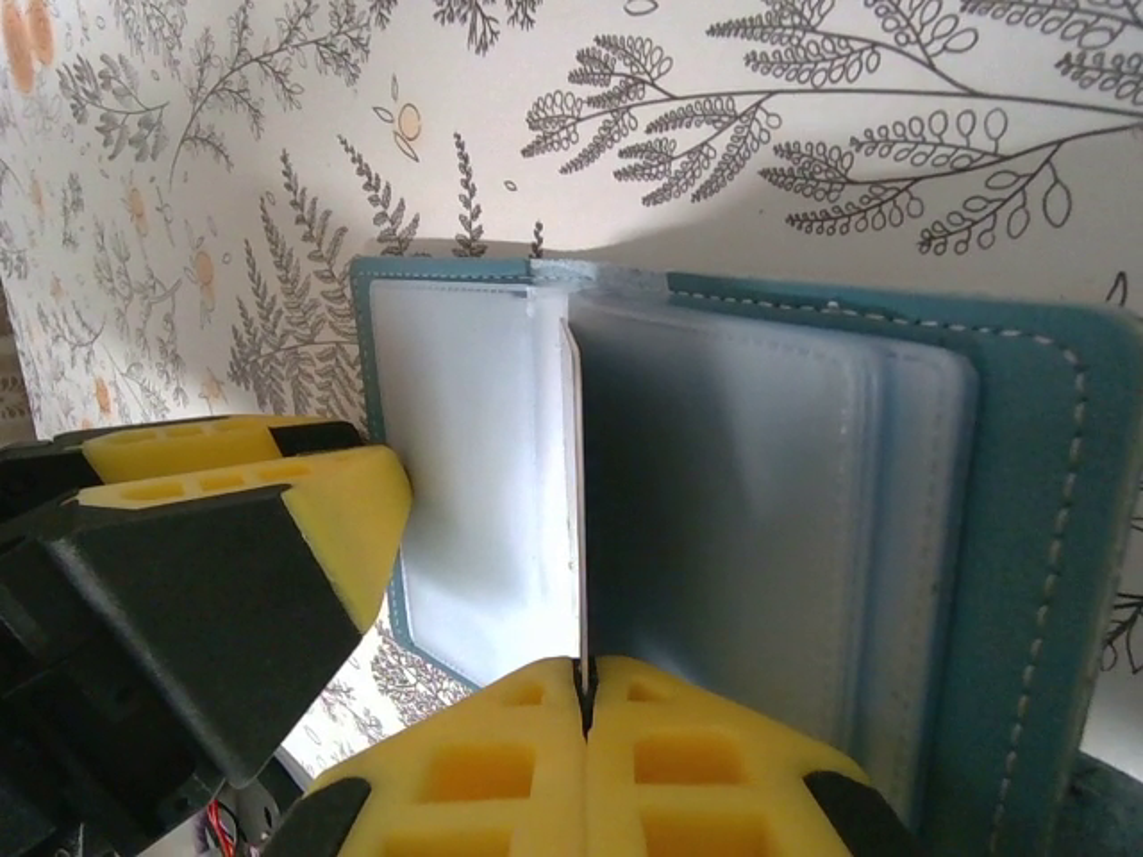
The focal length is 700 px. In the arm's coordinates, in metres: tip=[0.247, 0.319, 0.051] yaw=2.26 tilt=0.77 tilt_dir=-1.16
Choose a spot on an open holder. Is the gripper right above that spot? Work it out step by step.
Open holder: at (1027, 536)
Spot straight below the gripper: (731, 594)
Error right in the image ≈ 0.043 m
Error up in the image ≈ 0.024 m
Image right, in the arm's axes = (cos(yaw), sin(yaw)) = (cos(2.26), sin(2.26)) = (-0.636, 0.772)
Image up, in the arm's axes = (-sin(yaw), cos(yaw)) = (-0.772, -0.636)
Move = error right * image right + error up * image up = 0.043 * (-0.636, 0.772) + 0.024 * (-0.772, -0.636) = (-0.046, 0.018) m
New position = tip + move = (0.247, 0.319) + (-0.046, 0.018) = (0.201, 0.337) m
Length of the move = sqrt((-0.046)^2 + 0.018^2) = 0.049 m
Lined up (within 0.02 m)? 0.049 >= 0.02, so no
